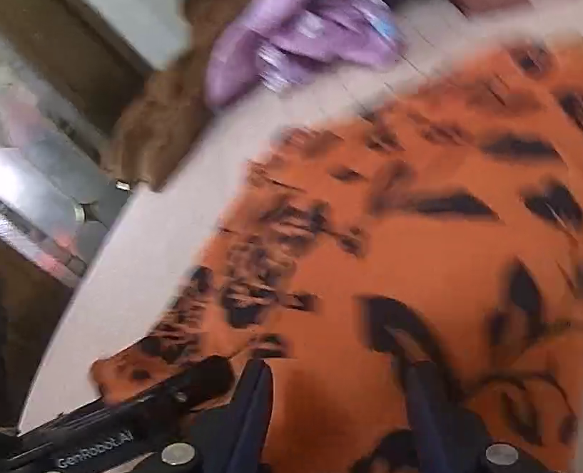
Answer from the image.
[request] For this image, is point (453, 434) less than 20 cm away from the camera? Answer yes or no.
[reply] Yes
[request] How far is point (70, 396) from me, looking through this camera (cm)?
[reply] 38.5
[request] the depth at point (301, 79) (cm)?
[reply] 49.5
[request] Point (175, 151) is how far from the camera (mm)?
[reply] 607
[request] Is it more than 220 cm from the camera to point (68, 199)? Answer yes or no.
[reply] No
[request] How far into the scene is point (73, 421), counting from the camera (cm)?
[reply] 16.0
